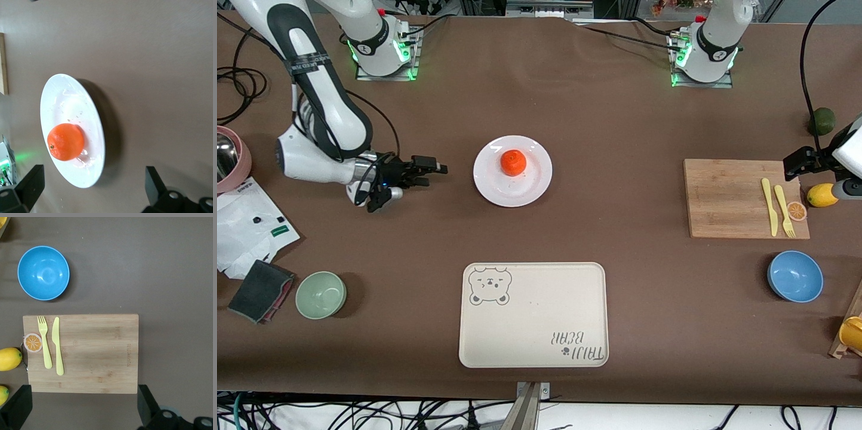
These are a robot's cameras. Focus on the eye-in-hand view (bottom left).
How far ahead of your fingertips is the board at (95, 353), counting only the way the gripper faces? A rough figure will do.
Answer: Approximately 0.35m.
